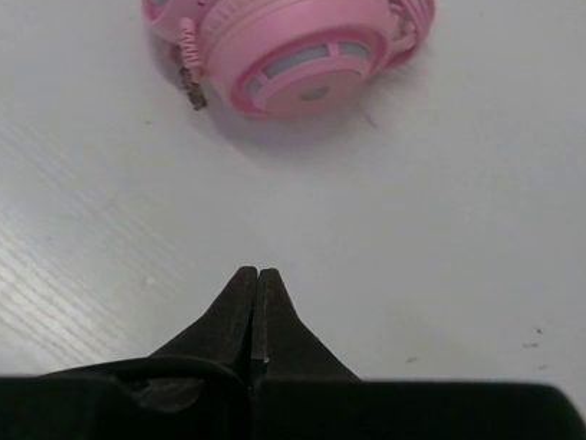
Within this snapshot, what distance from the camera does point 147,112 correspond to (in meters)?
0.328

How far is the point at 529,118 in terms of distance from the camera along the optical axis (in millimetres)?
405

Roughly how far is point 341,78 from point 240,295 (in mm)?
197

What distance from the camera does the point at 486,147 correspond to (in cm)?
38.7

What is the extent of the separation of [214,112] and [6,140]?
11.7 cm

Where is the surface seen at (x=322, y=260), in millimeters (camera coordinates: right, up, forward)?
(17, -24, 328)

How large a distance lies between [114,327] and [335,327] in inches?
4.69

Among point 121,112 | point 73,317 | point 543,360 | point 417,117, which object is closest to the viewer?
point 73,317

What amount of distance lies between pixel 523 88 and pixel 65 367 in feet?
1.165

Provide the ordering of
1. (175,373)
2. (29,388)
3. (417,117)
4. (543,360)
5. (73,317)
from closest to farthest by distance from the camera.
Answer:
(29,388)
(175,373)
(73,317)
(543,360)
(417,117)

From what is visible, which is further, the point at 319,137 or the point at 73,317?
the point at 319,137

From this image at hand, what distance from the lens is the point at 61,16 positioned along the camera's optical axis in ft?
1.092

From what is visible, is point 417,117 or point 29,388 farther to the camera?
point 417,117

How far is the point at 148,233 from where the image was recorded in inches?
12.05

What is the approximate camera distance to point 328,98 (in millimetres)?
314

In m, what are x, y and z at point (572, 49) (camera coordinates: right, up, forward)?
(0.218, 0.133, 0.439)

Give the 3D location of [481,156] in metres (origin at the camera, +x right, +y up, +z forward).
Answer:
(0.128, 0.043, 0.383)

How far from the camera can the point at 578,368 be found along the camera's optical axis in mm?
351

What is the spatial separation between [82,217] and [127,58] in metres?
0.104

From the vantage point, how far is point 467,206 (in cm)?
36.7

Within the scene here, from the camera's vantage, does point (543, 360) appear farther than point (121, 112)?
Yes

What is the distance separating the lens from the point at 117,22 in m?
0.342

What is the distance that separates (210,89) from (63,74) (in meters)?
0.085
